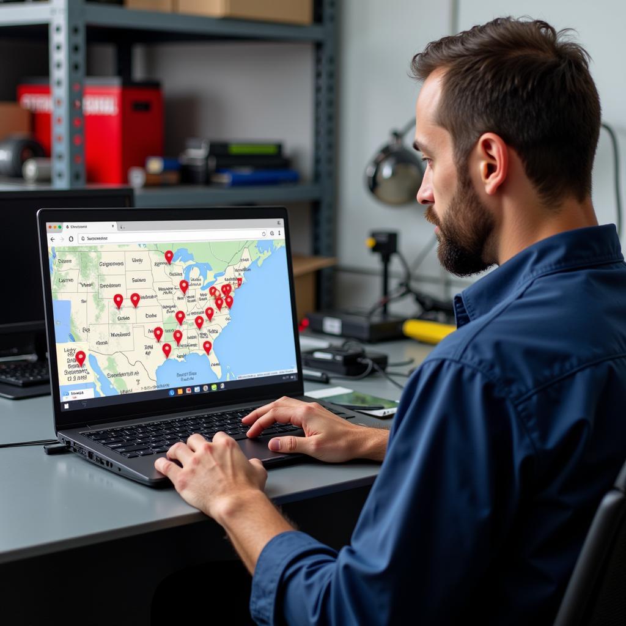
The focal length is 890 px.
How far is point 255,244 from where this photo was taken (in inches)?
54.7

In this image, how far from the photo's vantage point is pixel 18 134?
2.49 m

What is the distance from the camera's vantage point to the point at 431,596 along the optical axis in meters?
0.78

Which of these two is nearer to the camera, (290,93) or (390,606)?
(390,606)

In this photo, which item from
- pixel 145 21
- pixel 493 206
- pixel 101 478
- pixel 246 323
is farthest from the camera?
pixel 145 21

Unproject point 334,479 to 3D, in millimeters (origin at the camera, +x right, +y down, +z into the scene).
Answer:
(27, 209, 1122)

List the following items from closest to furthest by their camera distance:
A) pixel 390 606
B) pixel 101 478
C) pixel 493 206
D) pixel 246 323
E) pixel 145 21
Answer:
pixel 390 606 < pixel 493 206 < pixel 101 478 < pixel 246 323 < pixel 145 21

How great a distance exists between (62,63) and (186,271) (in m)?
0.84

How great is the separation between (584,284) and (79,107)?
1.40 m

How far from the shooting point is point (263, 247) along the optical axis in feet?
4.58

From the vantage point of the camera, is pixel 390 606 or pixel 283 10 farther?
pixel 283 10

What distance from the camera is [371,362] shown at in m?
1.71

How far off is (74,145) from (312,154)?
0.79 m

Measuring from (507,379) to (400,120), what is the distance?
5.37 feet

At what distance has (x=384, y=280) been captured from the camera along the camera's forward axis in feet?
7.14

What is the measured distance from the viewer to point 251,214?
1.39 m

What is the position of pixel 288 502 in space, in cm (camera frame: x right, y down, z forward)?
(-3, 23, 107)

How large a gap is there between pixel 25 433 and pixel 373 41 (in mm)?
1514

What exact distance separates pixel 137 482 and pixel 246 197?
1342mm

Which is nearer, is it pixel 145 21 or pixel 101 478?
pixel 101 478

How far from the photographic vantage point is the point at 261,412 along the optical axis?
1.25 meters

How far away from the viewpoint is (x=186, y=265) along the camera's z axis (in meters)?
1.32

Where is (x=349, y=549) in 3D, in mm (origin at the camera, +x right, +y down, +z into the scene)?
(34, 219, 830)
